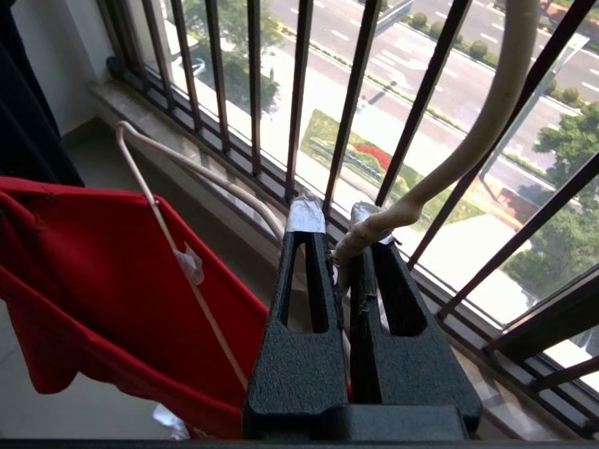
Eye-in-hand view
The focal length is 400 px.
[request] Depth of point <248, 251> from the viewer? (in mm)
[reply] 1445
[request] Straight-line distance, point <419, 108> to point <579, 269>? (in mm)
[reply] 412
[request] Find the distance between point <251, 56> and the camera. (in mm)
[reply] 953
[request] Does point <271, 154> or point <579, 269> sit farther from the camera?
[reply] point <271, 154>
